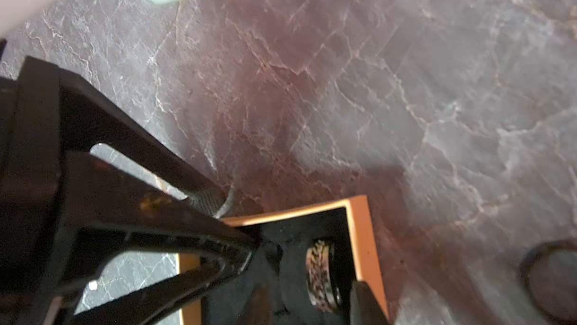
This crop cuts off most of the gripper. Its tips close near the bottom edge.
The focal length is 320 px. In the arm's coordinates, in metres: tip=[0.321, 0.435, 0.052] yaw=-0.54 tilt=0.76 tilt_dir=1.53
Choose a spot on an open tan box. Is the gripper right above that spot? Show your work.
Open tan box: at (368, 239)
Where the gripper would land: (321, 294)
Error right in the picture ~ 0.014 m
Error up in the picture ~ 0.015 m
Picture right, in the arm's axes = (cos(yaw), sin(yaw)) = (cos(-0.54), sin(-0.54)) = (0.858, -0.514)
Picture up, in the arm's axes = (-sin(yaw), cos(yaw)) = (0.514, 0.858)
Move = error right * picture right + error up * picture up = 0.014 * (0.858, -0.514) + 0.015 * (0.514, 0.858) = (0.020, 0.006) m
New position = tip + move = (0.321, 0.435) + (0.020, 0.006) = (0.341, 0.441) m
Distance to move = sqrt(0.020**2 + 0.006**2) = 0.021 m
Lined up (within 0.02 m)? 0.021 >= 0.02, so no
